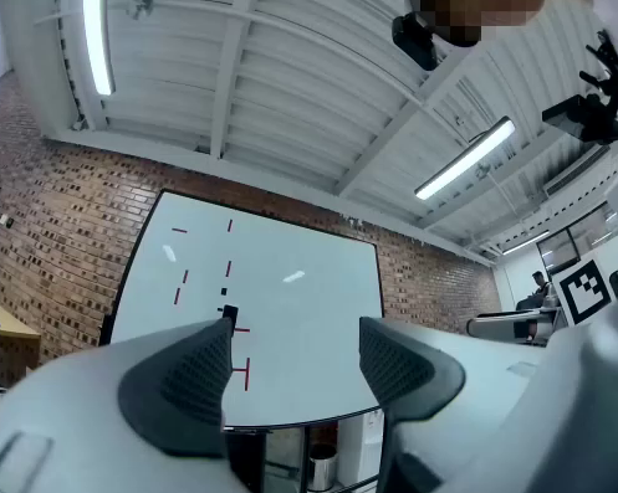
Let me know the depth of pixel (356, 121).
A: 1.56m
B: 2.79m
A
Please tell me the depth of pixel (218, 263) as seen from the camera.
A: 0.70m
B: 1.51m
A
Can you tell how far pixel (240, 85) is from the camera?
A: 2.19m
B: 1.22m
B
